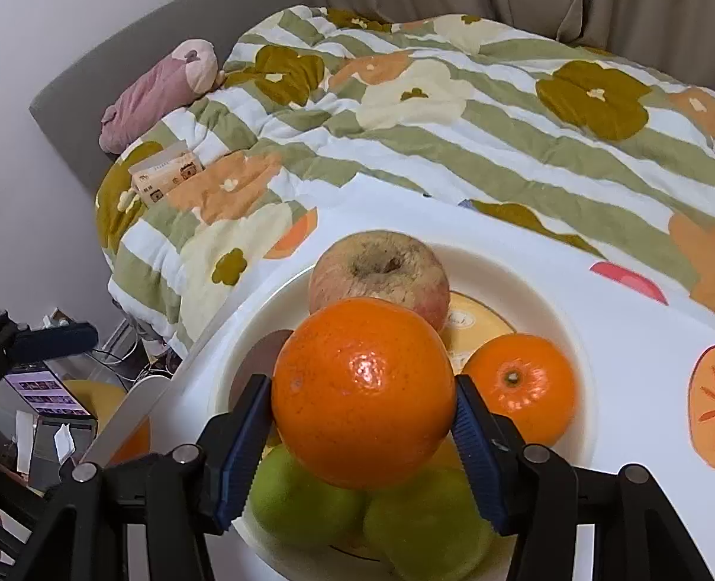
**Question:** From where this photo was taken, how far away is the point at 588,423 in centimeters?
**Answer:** The image puts the point at 588,423 at a depth of 13.2 cm.

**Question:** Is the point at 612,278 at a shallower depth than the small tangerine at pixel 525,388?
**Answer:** No.

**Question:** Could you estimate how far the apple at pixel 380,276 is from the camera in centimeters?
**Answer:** The z-distance from the camera to the apple at pixel 380,276 is 16.4 cm.

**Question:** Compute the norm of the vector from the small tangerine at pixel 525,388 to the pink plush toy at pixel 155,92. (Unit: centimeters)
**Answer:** A string stretched from the small tangerine at pixel 525,388 to the pink plush toy at pixel 155,92 would measure 101.1 cm.

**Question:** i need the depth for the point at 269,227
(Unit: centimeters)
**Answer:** The range from the camera to the point at 269,227 is 60.7 cm.

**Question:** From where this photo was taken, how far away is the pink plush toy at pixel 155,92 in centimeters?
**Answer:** The range from the camera to the pink plush toy at pixel 155,92 is 73.6 cm.

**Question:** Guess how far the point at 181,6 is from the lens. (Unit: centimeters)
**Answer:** From the lens, the point at 181,6 is about 80.3 cm away.

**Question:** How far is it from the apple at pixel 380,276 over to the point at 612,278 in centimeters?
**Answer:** Between the apple at pixel 380,276 and the point at 612,278, the distance is 17.6 cm.

